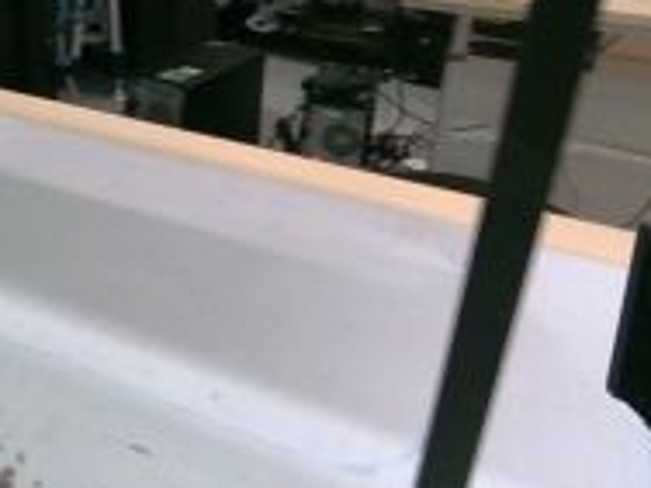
The camera sees the spot at (12, 486) at a depth of 23.2 centimeters.
The estimated distance from the spot at (552, 434) to the spot at (29, 458) is 18.6 centimeters.
The camera sees the spot at (29, 458) at a depth of 24.4 centimeters.
The distance of the spot at (566, 5) from the spot at (12, 486) is about 20.8 centimeters.
